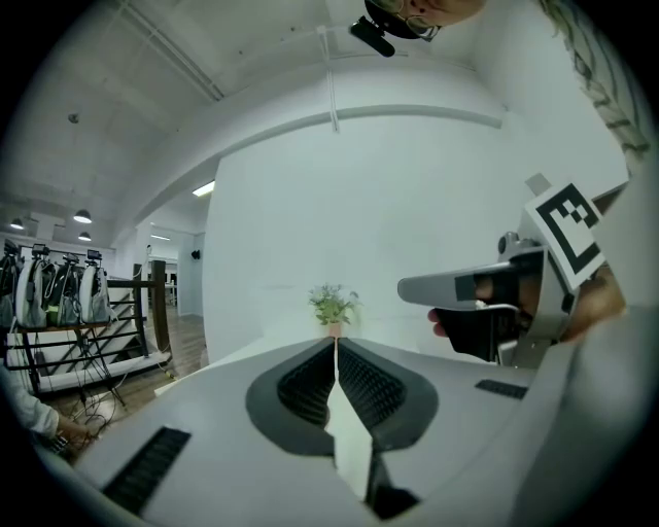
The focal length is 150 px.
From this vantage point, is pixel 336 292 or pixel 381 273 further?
pixel 381 273

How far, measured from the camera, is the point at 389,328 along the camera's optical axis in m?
0.651

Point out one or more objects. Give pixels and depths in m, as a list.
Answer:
- potted plant [332, 306]: 0.594 m

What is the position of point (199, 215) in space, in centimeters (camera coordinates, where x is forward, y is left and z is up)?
(351.9, 373.5, 133.8)

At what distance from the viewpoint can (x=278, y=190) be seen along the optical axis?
86.3cm

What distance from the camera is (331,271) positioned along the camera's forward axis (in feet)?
2.428

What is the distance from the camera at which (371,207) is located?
730mm

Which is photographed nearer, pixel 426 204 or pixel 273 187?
pixel 426 204

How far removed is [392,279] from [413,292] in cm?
60.7

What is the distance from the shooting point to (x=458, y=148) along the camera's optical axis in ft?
2.128

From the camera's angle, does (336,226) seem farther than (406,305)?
Yes

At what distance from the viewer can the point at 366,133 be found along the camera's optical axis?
782mm

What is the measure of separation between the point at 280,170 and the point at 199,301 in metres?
4.682

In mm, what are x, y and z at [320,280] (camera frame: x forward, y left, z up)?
(747, 52, -86)

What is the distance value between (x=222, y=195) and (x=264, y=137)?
0.549 m

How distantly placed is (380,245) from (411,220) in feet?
0.639

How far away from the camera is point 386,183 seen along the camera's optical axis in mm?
724

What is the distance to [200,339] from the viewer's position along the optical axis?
208.9 cm
